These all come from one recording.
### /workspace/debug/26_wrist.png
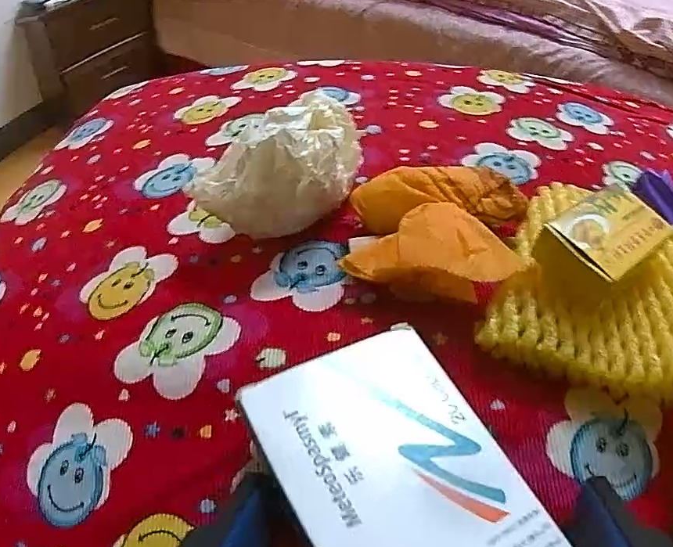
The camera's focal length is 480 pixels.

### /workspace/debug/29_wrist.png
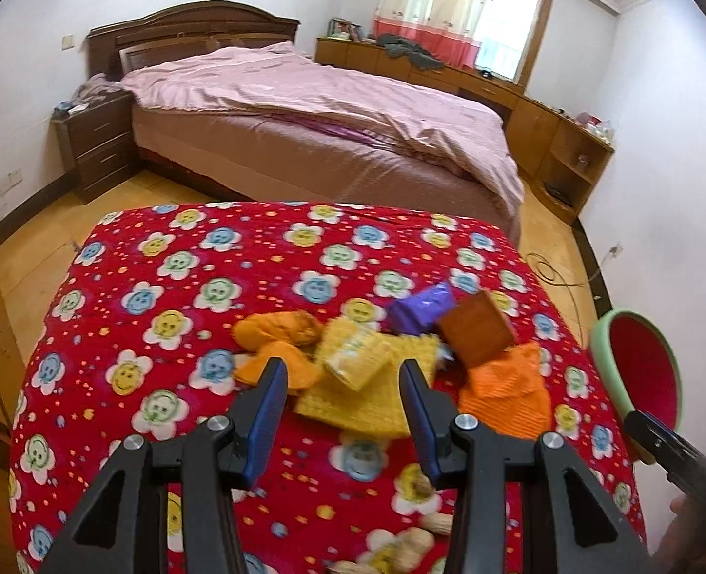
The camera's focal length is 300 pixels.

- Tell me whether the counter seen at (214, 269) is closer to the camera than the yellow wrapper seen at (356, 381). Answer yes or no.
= no
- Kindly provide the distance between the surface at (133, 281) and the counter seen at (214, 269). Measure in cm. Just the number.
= 8.3
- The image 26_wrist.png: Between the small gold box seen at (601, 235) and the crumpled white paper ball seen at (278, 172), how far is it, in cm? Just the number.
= 10.3
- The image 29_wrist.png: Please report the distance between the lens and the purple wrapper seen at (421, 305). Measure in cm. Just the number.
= 24.3
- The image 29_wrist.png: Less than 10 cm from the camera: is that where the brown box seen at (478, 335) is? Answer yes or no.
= no
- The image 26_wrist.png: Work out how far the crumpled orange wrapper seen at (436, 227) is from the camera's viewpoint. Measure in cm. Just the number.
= 14.6
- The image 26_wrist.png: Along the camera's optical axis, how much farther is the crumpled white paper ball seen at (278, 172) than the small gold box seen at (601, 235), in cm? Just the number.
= 3.6
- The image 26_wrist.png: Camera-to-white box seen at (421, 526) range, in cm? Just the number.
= 8.7
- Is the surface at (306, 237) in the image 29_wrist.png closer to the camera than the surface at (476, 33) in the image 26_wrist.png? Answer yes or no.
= yes
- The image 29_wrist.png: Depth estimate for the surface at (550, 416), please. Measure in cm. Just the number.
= 20.7
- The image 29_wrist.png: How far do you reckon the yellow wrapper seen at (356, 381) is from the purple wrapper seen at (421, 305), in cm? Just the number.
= 10.1
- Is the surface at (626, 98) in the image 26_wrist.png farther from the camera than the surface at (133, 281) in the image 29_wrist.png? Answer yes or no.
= yes
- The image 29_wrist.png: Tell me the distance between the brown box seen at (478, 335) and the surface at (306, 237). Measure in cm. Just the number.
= 19.4
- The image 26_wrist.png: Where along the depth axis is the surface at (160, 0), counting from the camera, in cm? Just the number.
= 138.4
